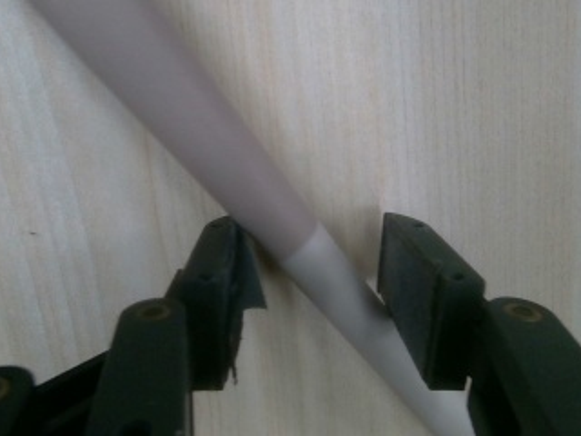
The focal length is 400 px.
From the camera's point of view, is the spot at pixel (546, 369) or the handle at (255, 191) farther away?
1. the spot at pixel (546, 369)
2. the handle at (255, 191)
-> 2
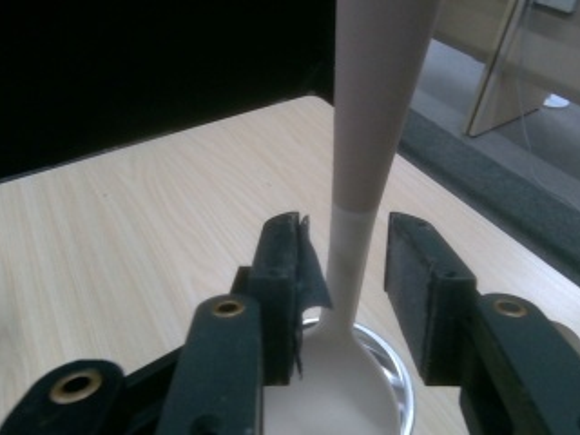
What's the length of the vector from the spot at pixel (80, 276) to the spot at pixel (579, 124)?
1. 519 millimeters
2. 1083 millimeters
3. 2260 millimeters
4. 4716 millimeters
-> 3
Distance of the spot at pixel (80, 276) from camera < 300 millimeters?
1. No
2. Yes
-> 1
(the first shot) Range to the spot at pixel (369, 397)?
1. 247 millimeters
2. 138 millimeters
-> 2
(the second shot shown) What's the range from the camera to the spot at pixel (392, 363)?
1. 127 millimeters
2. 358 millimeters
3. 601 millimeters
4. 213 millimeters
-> 2
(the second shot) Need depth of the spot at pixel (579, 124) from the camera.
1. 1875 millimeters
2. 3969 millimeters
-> 1
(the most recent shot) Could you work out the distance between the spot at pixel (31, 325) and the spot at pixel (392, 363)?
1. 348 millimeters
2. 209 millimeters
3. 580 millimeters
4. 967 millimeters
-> 1
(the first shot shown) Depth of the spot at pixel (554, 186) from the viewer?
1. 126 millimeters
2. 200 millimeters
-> 1
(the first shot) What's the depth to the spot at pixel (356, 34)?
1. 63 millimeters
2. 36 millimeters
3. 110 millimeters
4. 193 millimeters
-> 3
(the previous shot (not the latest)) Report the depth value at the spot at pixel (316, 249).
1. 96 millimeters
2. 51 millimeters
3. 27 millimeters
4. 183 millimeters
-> 1
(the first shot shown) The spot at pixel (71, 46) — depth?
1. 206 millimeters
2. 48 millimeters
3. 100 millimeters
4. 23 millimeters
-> 3
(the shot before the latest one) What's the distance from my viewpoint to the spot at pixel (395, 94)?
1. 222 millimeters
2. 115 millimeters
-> 2
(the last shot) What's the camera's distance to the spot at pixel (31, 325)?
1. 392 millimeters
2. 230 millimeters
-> 1
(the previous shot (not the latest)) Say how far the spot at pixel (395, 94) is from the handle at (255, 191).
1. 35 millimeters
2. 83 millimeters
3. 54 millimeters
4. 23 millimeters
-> 3
